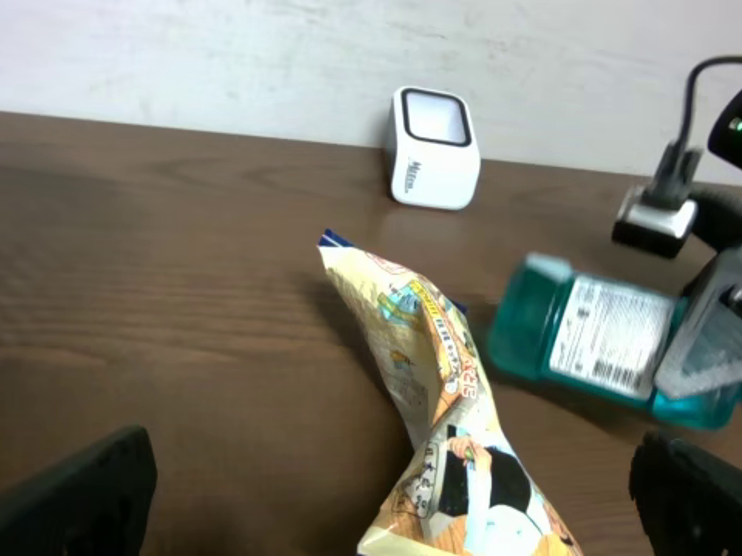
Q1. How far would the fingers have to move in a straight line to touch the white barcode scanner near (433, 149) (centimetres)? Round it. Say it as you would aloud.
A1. Forty-three centimetres

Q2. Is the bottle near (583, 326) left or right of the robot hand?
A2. Right

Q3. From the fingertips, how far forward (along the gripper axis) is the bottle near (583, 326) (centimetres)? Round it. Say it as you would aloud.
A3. Seventeen centimetres

